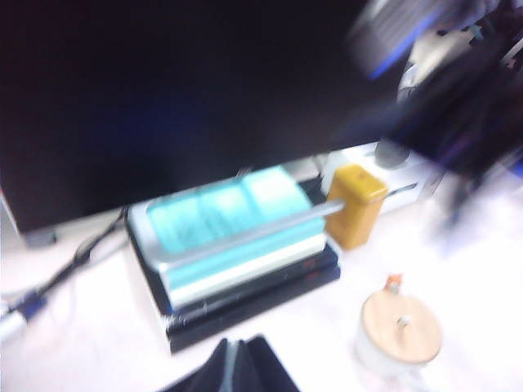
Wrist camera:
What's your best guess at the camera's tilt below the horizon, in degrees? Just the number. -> 42
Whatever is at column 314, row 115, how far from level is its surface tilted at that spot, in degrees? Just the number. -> 89
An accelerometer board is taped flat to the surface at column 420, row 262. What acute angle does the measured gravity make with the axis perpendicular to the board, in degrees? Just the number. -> 0
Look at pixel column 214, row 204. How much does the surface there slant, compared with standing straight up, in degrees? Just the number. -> 90
